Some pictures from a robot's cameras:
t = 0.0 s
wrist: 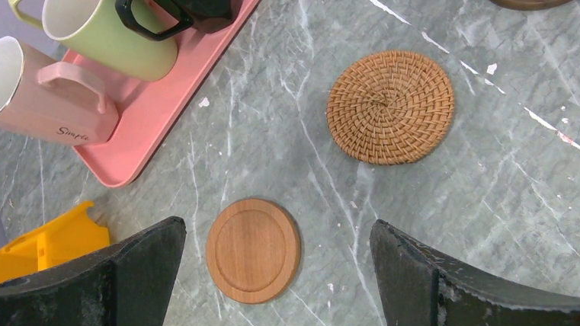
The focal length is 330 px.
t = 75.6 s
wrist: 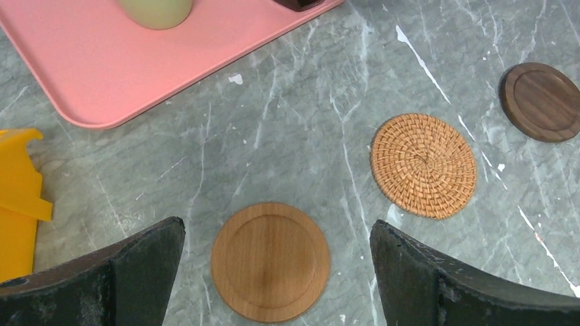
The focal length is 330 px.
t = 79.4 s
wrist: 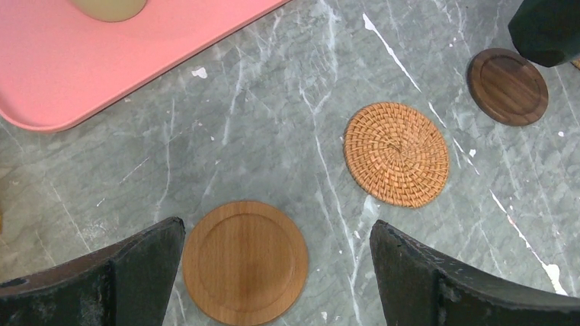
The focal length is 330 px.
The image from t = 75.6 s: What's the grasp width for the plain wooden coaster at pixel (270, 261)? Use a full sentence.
Measured across, the plain wooden coaster at pixel (270, 261) comes to 0.090 m.
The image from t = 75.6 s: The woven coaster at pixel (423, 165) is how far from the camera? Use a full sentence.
The distance between the lens and the woven coaster at pixel (423, 165) is 0.290 m.
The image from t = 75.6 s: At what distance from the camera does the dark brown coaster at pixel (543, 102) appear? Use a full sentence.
From where the picture was taken, the dark brown coaster at pixel (543, 102) is about 0.328 m away.
